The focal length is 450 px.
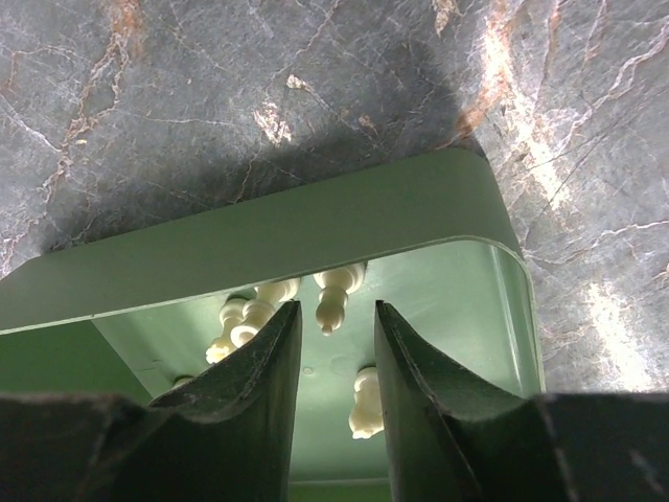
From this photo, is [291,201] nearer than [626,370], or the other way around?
[291,201]

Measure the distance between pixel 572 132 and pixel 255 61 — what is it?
0.325 ft

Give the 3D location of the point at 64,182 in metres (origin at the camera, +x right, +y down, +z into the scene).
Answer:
(-0.106, -0.027, 0.177)

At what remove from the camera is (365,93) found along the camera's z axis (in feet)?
0.456

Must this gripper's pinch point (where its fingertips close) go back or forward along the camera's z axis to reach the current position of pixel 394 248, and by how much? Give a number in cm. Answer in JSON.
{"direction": "back", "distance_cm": 5.1}

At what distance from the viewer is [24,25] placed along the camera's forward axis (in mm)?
146

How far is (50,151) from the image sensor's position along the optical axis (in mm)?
170

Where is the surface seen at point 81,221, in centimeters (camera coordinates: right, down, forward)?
(-10.5, -1.2, 18.7)

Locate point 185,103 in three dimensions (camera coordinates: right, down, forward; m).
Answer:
(-0.050, -0.049, 0.151)

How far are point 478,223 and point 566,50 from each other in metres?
0.065

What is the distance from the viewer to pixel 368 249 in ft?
0.334

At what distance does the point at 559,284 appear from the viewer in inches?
6.48

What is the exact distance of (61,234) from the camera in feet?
0.634

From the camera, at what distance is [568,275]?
0.531ft

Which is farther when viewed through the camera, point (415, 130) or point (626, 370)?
point (626, 370)

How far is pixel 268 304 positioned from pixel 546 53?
0.119 m

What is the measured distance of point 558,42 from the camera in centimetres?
12.2

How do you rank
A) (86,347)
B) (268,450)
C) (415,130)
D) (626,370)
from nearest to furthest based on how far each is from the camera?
(268,450) → (415,130) → (626,370) → (86,347)

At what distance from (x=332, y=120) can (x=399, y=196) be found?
0.042 metres

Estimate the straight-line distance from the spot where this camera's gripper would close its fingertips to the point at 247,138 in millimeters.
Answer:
64

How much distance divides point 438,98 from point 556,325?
102mm

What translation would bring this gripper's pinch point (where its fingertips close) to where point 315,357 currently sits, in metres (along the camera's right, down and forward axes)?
(-0.009, 0.030, 0.057)

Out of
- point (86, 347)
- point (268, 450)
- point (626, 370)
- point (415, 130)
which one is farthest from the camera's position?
point (86, 347)

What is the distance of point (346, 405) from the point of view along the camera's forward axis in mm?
221

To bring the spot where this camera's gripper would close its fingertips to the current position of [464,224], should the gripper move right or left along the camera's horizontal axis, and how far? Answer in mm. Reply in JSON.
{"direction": "right", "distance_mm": 28}

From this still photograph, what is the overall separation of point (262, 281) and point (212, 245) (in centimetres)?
3.8

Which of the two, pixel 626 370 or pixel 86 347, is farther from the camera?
pixel 86 347
